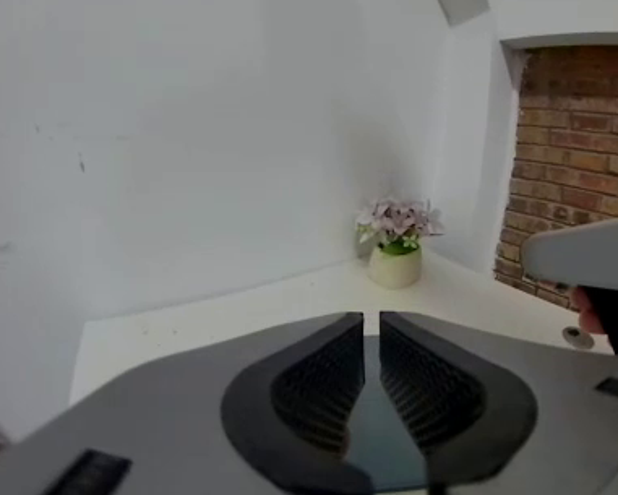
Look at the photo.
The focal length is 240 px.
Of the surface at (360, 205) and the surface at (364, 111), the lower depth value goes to the surface at (364, 111).
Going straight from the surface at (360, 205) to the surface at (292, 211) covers 7 inches.
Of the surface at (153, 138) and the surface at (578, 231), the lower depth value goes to the surface at (578, 231).
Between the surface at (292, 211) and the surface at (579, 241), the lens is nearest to the surface at (579, 241).
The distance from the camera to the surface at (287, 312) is 18 inches.
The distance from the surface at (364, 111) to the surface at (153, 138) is 17 inches.
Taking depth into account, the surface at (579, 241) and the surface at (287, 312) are 17 inches apart.
